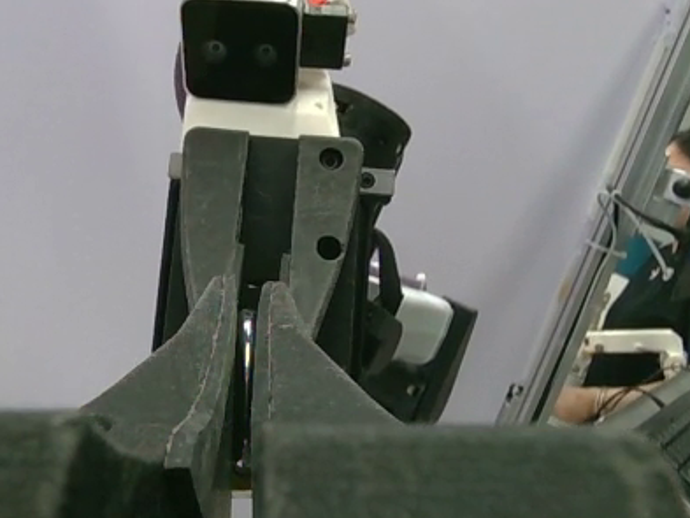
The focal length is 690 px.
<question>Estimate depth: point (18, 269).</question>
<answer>83.0 cm</answer>
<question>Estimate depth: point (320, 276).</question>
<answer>20.0 cm</answer>
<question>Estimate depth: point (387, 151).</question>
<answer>31.9 cm</answer>
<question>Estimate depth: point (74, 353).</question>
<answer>85.7 cm</answer>
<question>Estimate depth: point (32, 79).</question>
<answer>77.3 cm</answer>
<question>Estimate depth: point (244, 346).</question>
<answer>10.8 cm</answer>
